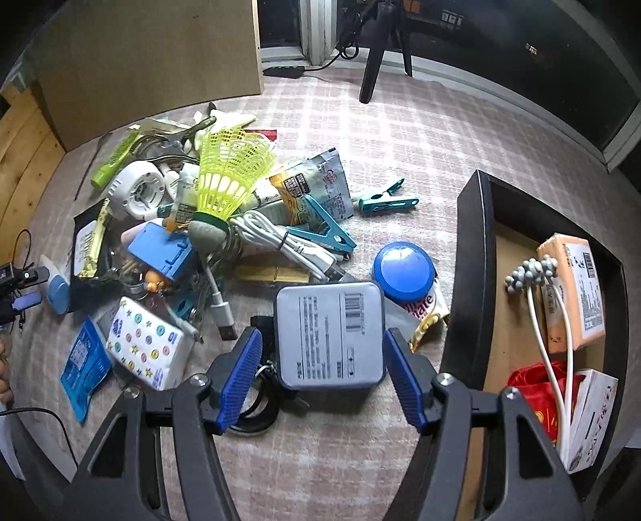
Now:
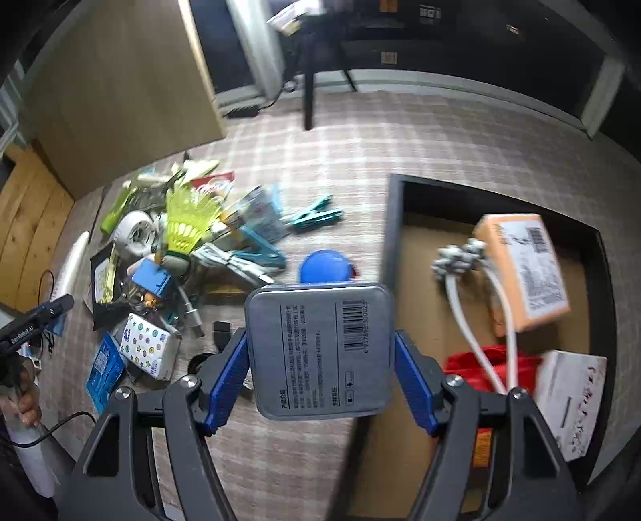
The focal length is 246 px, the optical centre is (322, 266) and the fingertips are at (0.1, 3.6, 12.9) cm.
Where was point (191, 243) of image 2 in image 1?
[232, 207]
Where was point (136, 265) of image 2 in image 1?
[136, 231]
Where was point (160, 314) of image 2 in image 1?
[166, 302]
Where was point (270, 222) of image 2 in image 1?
[338, 196]
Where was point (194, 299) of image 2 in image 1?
[219, 285]
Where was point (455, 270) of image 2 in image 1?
[533, 284]
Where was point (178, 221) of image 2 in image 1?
[219, 173]
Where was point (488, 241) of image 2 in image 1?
[558, 260]
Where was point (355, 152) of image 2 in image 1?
[418, 138]
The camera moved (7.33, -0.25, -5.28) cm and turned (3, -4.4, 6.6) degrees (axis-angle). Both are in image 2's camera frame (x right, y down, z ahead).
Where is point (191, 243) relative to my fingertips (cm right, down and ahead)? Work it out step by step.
Same point in image 1: (232, 207)
Lens distortion: too large to triangulate
Estimated depth ~ 21.0 cm
Right of the camera ~ -12.5 cm
Down from the camera ~ -2.2 cm
From the fingertips = (right, down, depth) - fingertips = (-12.5, -2.2, 21.0) - (0.1, 3.6, 12.9) = (-12.6, -5.8, 8.1) cm
If I closed now, would that point be between the fingertips? no
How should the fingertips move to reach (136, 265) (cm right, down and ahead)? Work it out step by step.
Same point in image 1: (136, 231)
Lens distortion: too large to triangulate
Estimated depth ~ 24.9 cm
Right of the camera ~ -23.8 cm
Down from the camera ~ -0.1 cm
From the fingertips = (right, down, depth) - fingertips = (-23.8, -0.1, 24.9) - (0.1, 3.6, 12.9) = (-23.9, -3.7, 12.0) cm
If I closed now, would that point be between the fingertips? no
